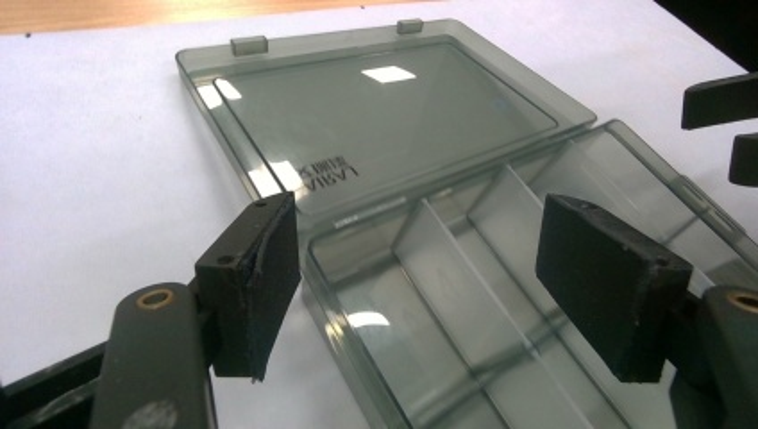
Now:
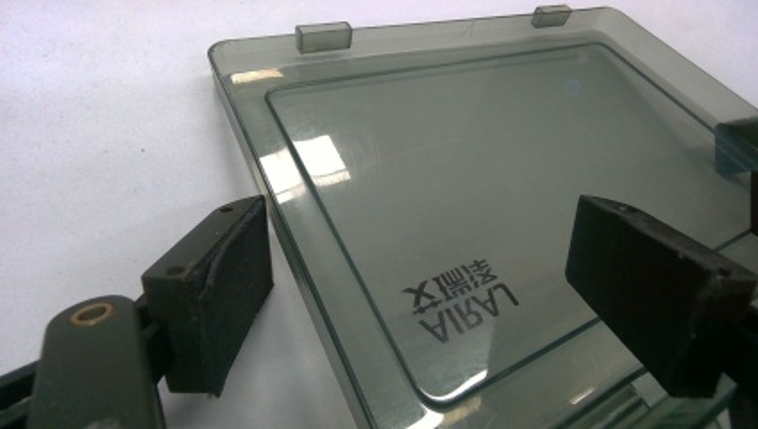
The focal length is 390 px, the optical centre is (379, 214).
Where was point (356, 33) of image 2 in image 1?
[271, 42]
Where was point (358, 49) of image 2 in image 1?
[273, 52]
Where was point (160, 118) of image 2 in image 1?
[149, 100]
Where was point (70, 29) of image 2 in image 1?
[85, 51]
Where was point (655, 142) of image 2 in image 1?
[488, 97]
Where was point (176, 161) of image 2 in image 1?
[162, 123]
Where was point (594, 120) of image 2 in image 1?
[444, 86]
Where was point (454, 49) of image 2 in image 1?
[344, 46]
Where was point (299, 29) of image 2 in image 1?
[232, 41]
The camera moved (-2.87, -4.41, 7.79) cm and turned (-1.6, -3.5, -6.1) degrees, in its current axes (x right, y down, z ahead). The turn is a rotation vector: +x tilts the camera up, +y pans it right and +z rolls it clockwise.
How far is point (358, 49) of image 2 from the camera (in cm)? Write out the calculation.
Same point in image 1: (273, 52)
Lens distortion: small
Corrected for the turn = (273, 52) rotated by (1.6, 3.5, 6.1) degrees = (315, 32)
Disparity in x = 315 − 358 = -43 px
Pixels from centre = 315 − 379 = -64 px
Depth = (focal length × move right − pixels from centre × move ahead) / disparity = (390 × (-2.87) − (-64) × 7.79) / (-43) = (-1119.3 − (-498.56)) / (-43) = -620.74 / (-43) = 14.4 cm
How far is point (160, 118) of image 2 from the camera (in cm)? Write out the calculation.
Same point in image 1: (149, 100)
Lens distortion: small
Corrected for the turn = (149, 100) rotated by (1.6, 3.5, 6.1) degrees = (192, 70)
Disparity in y = 70 − 118 = -48 px
Pixels from centre = 70 − 214 = -144 px
Depth = (focal length × move down − pixels from centre × move ahead) / disparity = (390 × (-4.41) − (-144) × 7.79) / (-48) = (-1719.9 − (-1121.76)) / (-48) = -598.14 / (-48) = 12.5 cm
